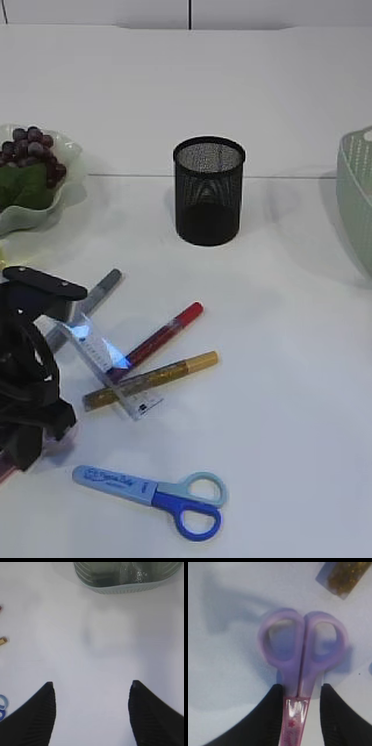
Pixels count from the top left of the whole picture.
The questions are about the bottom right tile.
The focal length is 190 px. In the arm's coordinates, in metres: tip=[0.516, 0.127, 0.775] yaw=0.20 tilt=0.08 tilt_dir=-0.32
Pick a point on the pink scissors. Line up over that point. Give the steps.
Pink scissors: pixel (300, 665)
Where the gripper would land: (301, 696)
Error right in the image: about -0.001 m
Error up in the image: about 0.024 m
Image right, in the arm's axes = (cos(yaw), sin(yaw)) = (cos(0.20), sin(0.20)) = (0.980, 0.199)
Image up, in the arm's axes = (-sin(yaw), cos(yaw)) = (-0.199, 0.980)
Move = error right * image right + error up * image up = -0.001 * (0.980, 0.199) + 0.024 * (-0.199, 0.980) = (-0.006, 0.023) m
Target = tip + move = (0.516, 0.127) + (-0.006, 0.023) = (0.510, 0.150) m
Distance to move = sqrt((-0.006)^2 + 0.023^2) = 0.024 m
Lined up already (within 0.02 m)? 0.024 >= 0.02, so no
